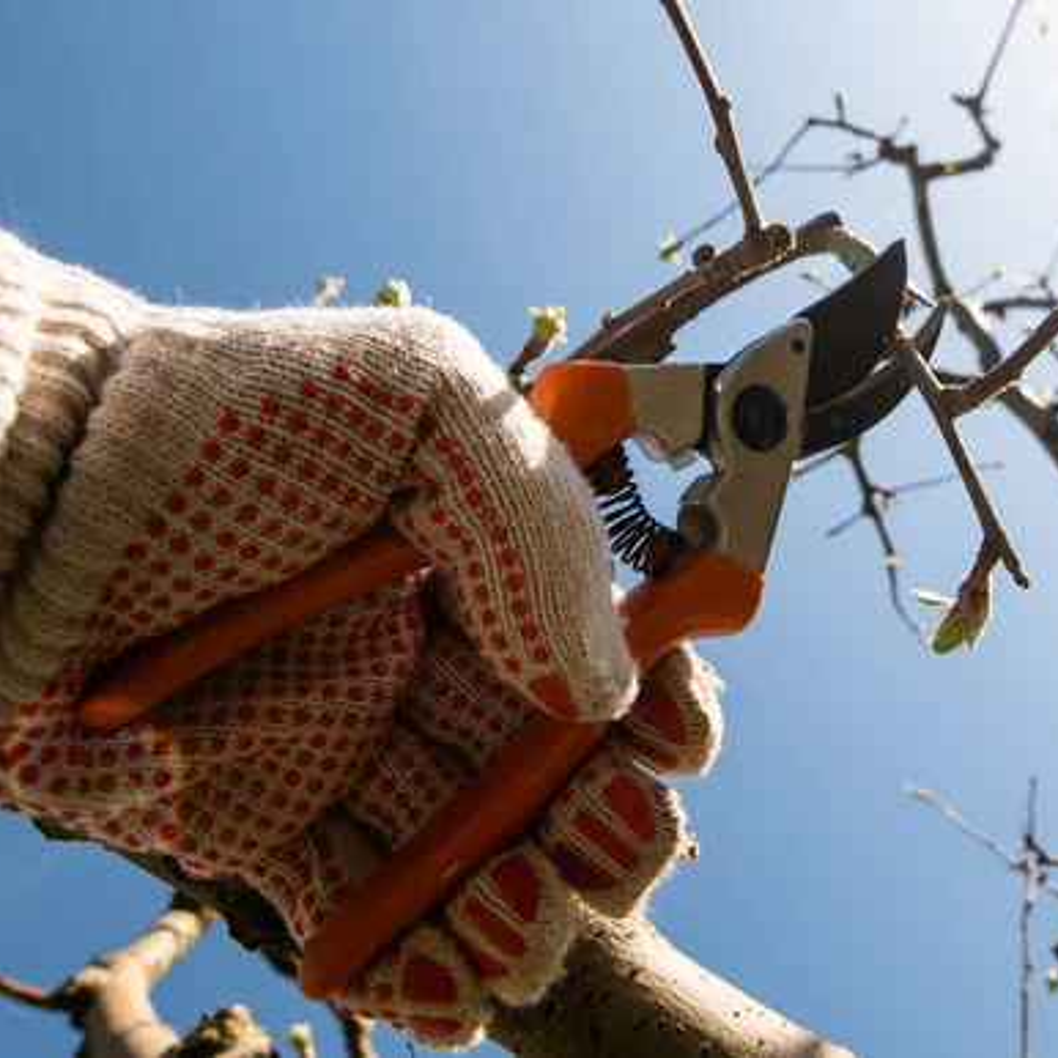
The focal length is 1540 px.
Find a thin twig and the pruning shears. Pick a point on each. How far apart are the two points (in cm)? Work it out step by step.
Thin twig: at (963, 461), depth ≈ 32.9 cm
Pruning shears: at (661, 612), depth ≈ 32.0 cm
Offset across the image ≈ 7.2 cm
Depth offset = 32.9 - 32.0 = 0.9 cm
Distance = √(offset across the image² + depth offset²) = √(7.2² + 0.9²) = 7.3 cm
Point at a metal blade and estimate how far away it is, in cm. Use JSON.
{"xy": [853, 327], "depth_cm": 36.4}
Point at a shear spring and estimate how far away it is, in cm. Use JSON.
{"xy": [631, 519], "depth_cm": 33.1}
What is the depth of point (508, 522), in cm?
28.0
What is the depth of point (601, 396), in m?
0.318
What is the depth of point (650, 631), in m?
0.319
